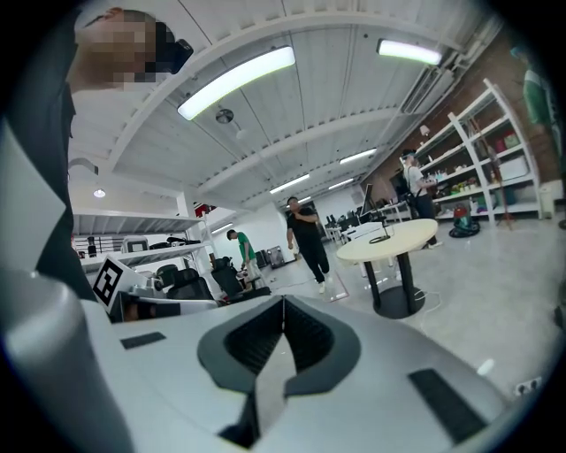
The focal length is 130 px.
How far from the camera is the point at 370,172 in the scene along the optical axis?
4966 millimetres

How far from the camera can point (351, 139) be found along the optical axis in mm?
2976

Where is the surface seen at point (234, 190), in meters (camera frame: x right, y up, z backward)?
(-1.532, 1.178, -3.695)

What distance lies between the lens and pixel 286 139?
2304 millimetres

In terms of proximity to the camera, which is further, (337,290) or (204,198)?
(204,198)

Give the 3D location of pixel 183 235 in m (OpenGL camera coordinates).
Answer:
(-1.936, -0.099, -2.133)

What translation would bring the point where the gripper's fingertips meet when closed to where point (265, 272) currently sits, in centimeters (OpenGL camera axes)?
(-79.8, -154.9, -485.7)

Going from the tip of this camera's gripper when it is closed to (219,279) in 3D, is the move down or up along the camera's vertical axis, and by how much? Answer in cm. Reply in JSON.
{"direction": "down", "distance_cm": 60.7}

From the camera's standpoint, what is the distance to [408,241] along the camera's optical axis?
726 mm

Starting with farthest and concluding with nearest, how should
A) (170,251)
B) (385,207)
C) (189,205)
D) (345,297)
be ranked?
(385,207) > (189,205) > (345,297) > (170,251)

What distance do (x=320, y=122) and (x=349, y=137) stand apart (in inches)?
50.65

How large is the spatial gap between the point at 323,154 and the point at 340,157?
987mm

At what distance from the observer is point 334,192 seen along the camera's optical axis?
5240 mm

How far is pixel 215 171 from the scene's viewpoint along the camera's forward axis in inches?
97.09

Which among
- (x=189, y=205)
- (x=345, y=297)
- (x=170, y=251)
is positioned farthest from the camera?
(x=189, y=205)

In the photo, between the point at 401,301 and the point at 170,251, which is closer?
the point at 401,301

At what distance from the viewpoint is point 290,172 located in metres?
3.937

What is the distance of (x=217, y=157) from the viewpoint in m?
2.092

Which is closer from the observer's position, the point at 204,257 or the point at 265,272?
the point at 204,257

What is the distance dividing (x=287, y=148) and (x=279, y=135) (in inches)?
11.20

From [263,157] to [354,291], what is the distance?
2.810 m

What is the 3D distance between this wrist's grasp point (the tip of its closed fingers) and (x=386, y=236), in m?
1.264

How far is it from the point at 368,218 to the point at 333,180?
7.276ft

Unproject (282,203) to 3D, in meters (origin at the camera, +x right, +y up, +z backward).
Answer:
(-0.174, 1.133, -5.594)

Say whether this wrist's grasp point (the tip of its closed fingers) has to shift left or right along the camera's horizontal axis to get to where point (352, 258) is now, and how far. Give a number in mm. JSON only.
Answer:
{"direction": "right", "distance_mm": 507}

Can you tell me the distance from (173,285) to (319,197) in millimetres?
5306

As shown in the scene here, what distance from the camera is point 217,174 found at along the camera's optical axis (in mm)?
2584
